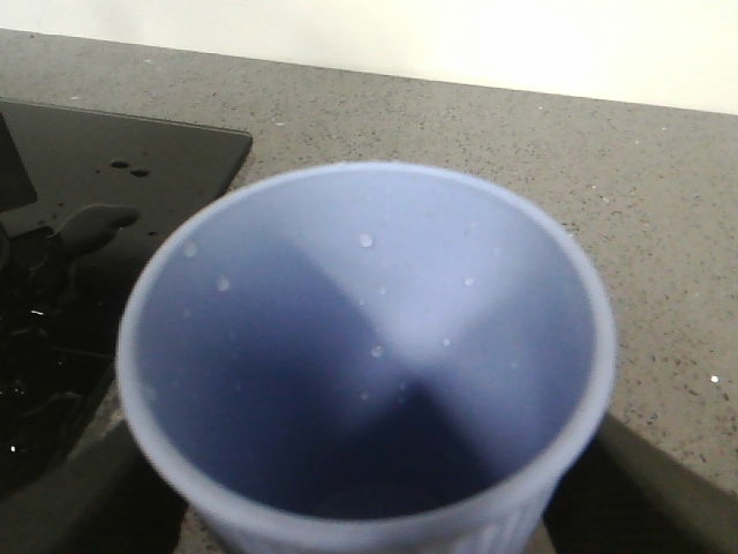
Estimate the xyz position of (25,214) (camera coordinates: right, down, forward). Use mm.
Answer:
(-166, -24, 280)

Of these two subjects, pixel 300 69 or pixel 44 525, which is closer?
pixel 44 525

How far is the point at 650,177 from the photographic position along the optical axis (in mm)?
340

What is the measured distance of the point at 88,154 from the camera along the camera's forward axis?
317 millimetres

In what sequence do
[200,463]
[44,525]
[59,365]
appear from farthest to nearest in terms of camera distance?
[59,365] → [200,463] → [44,525]

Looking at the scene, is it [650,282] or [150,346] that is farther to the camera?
[650,282]

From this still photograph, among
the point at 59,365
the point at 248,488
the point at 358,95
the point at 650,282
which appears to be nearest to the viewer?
the point at 248,488

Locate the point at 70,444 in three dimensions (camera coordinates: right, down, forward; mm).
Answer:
(-104, 64, 202)

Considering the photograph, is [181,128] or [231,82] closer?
[181,128]

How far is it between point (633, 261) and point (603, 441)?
234 mm

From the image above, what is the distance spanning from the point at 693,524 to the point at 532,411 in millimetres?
36

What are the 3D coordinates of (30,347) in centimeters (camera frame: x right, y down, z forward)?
(-13.2, 3.3, 22.6)

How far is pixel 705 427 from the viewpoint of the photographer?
8.92 inches

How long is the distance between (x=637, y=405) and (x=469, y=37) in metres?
0.26

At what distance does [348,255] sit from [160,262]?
4.0cm

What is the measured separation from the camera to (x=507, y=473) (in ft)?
0.36

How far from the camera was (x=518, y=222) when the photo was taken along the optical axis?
0.10m

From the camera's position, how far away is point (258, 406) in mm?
117

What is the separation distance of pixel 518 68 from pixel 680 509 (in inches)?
14.56

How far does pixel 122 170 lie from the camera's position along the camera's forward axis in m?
0.31

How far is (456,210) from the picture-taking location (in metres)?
0.11

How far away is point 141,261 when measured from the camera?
0.863 feet

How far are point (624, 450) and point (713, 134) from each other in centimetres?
37.3
